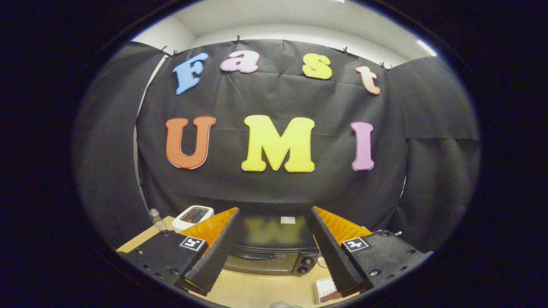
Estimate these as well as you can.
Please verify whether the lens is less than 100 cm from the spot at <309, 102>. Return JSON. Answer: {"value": true}
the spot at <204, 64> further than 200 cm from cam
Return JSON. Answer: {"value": false}
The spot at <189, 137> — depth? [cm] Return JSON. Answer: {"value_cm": 61.1}
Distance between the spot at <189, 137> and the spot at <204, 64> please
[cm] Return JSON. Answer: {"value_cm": 58.9}
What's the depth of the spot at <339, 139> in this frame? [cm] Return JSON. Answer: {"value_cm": 66.7}
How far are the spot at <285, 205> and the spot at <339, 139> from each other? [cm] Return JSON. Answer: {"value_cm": 47.3}
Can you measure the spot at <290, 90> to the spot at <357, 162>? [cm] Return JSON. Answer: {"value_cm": 57.0}
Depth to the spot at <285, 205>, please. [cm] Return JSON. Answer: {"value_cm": 63.3}
